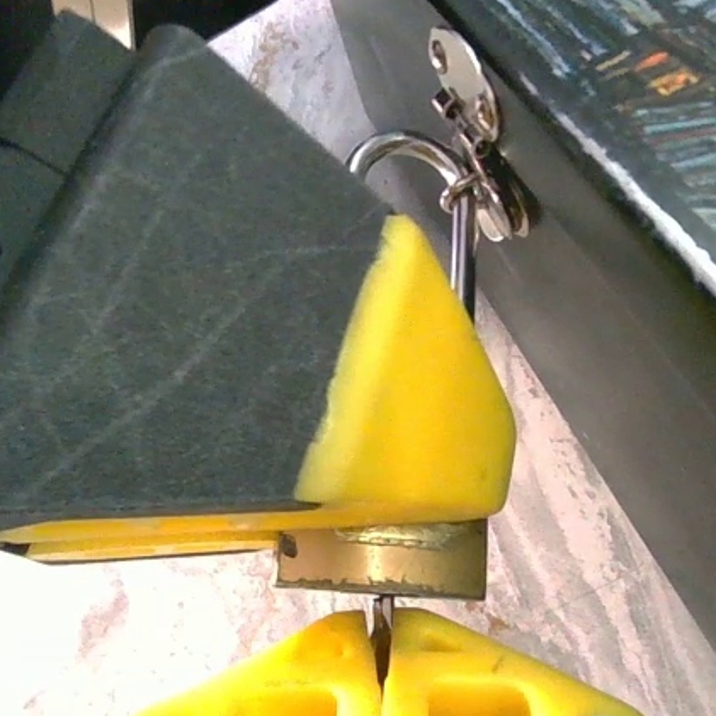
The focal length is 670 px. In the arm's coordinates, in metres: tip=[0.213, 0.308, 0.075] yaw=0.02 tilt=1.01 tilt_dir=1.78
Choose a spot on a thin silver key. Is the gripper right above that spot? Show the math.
Thin silver key: pixel (381, 618)
Spot straight below the gripper: (464, 695)
Offset right in the picture ~ 0.002 m
Offset up in the picture ~ 0.003 m
Picture right, in the arm's axes = (cos(yaw), sin(yaw)) = (cos(0.02), sin(0.02)) = (1.000, 0.020)
Picture up, in the arm's axes = (-sin(yaw), cos(yaw)) = (-0.020, 1.000)
Move = offset right * picture right + offset up * picture up = 0.002 * (1.000, 0.020) + 0.003 * (-0.020, 1.000) = (0.002, 0.003) m
Goal = tip + move = (0.213, 0.308) + (0.002, 0.003) = (0.215, 0.311) m
Distance to move = sqrt(0.002**2 + 0.003**2) = 0.004 m
Lined up (within 0.02 m)? 0.004 < 0.02, so yes
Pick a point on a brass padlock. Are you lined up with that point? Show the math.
Brass padlock: pixel (383, 560)
Spot straight below the gripper: (464, 695)
Offset right in the picture ~ 0.004 m
Offset up in the picture ~ 0.009 m
Picture right, in the arm's axes = (cos(yaw), sin(yaw)) = (cos(0.02), sin(0.02)) = (1.000, 0.020)
Picture up, in the arm's axes = (-sin(yaw), cos(yaw)) = (-0.020, 1.000)
Move = offset right * picture right + offset up * picture up = 0.004 * (1.000, 0.020) + 0.009 * (-0.020, 1.000) = (0.004, 0.009) m
Goal = tip + move = (0.213, 0.308) + (0.004, 0.009) = (0.217, 0.317) m
Distance to move = sqrt(0.004**2 + 0.009**2) = 0.010 m
Lined up (within 0.02 m)? 0.010 < 0.02, so yes
